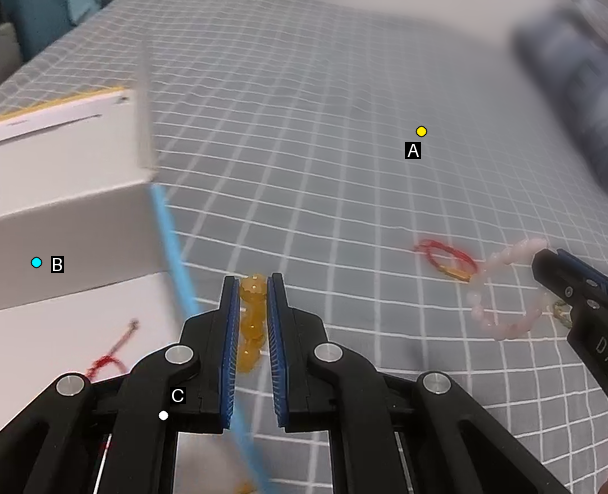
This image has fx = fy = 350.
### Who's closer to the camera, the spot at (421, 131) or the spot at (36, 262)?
Closer: the spot at (36, 262)

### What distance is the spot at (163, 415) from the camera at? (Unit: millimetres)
I'd estimate 57mm.

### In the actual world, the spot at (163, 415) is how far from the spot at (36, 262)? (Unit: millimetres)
Best guess: 261mm.

